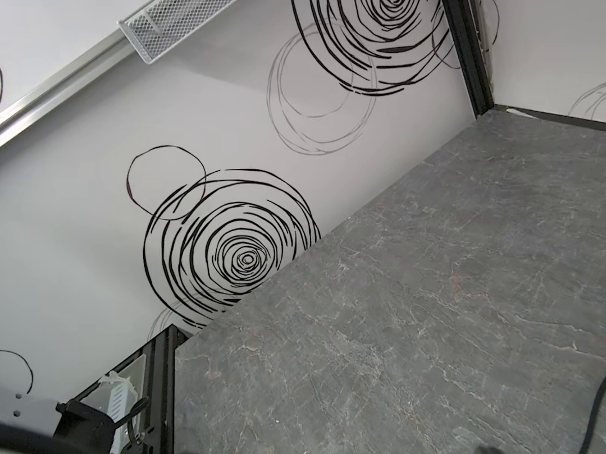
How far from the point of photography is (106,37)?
0.544 metres

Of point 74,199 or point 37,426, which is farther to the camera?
point 74,199

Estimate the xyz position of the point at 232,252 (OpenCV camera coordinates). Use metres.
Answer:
(-0.128, 0.048, 0.721)

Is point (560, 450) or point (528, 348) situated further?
point (528, 348)

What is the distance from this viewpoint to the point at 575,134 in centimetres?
50.9

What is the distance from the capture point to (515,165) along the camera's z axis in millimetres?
533

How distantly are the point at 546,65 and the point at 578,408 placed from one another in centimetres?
51.5

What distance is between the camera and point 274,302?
24.06 inches

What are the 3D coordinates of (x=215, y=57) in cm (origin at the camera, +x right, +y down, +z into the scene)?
(-12.9, -24.0, 60.9)

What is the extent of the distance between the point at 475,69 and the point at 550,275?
46.3 centimetres

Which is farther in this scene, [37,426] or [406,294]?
[406,294]

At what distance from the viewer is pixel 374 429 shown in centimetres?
36.0

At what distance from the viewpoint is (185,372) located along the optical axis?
1.991 ft

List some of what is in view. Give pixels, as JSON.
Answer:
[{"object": "cable", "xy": [42, 449]}]

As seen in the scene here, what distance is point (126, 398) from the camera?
0.631 metres

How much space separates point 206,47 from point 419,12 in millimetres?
365

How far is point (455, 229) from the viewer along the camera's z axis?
1.649 feet

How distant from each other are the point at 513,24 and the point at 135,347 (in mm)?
853
